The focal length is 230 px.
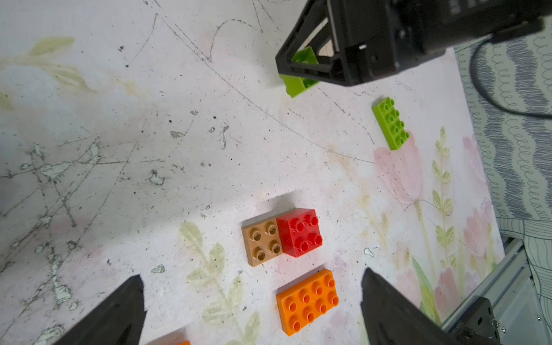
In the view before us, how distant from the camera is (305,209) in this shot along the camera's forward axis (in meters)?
0.223

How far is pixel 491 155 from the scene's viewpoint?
54.3 centimetres

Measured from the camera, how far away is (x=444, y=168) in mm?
405

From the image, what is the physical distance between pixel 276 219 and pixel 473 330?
36.9 cm

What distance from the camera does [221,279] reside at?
0.195 metres

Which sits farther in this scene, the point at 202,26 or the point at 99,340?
the point at 202,26

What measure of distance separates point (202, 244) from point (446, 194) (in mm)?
398

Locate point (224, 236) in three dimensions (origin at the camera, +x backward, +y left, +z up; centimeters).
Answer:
(-19.9, 4.6, -5.2)

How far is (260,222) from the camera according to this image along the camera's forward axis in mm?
213

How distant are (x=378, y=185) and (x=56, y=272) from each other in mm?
328

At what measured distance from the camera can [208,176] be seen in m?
0.195

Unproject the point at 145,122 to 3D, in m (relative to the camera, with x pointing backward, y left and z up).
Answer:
(-0.171, 0.104, 0.037)

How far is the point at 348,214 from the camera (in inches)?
11.07

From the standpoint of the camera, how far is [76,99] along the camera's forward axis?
14.8 centimetres

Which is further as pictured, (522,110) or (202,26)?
(522,110)

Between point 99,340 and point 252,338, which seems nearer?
point 99,340

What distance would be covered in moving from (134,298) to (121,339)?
0.012 m
